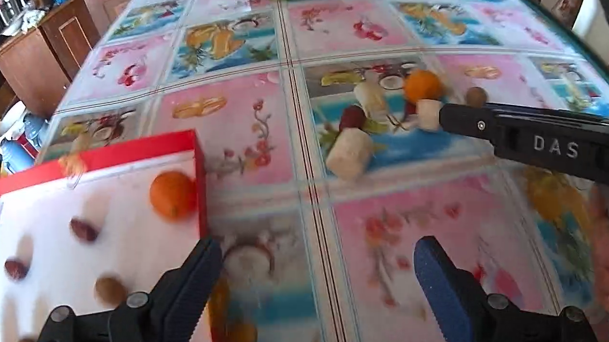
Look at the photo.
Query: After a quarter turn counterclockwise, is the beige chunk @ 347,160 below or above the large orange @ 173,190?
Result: Above
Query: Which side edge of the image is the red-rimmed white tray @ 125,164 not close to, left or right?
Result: Right
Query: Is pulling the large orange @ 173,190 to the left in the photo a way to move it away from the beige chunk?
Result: Yes
